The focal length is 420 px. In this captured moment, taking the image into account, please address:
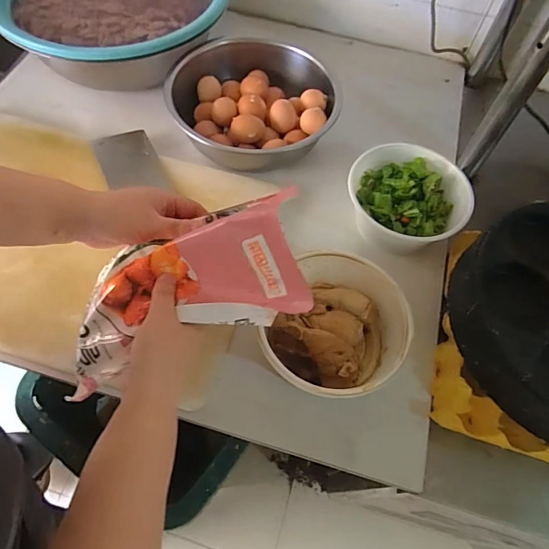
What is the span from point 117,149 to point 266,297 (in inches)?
15.75

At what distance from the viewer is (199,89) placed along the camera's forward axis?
653mm

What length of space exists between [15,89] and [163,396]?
627mm

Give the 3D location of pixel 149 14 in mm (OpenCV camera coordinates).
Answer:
(-199, -413, 667)

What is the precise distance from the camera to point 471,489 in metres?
0.47

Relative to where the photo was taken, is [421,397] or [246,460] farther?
[246,460]

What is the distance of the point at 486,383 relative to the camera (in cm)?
46.5

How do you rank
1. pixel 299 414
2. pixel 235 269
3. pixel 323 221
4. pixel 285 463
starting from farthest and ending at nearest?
pixel 285 463 > pixel 323 221 > pixel 299 414 > pixel 235 269

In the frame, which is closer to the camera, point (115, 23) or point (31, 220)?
point (31, 220)

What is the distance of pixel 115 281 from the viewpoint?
39.2cm

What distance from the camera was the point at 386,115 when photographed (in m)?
0.70

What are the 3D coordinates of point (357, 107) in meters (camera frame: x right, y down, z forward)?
(0.139, -0.280, 0.704)

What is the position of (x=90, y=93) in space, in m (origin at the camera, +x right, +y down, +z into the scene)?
(-0.302, -0.297, 0.689)

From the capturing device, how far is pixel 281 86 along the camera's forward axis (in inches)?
27.22

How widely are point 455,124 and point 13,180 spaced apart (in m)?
0.62

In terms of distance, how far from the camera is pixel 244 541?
1062 mm

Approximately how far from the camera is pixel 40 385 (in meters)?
0.73

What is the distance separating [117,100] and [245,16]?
0.30 m

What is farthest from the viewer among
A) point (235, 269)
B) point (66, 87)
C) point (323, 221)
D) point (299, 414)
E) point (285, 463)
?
point (285, 463)

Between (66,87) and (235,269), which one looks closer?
(235,269)

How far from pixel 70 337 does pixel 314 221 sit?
355mm

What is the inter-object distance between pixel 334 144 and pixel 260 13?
1.057 ft

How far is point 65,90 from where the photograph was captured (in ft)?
2.25
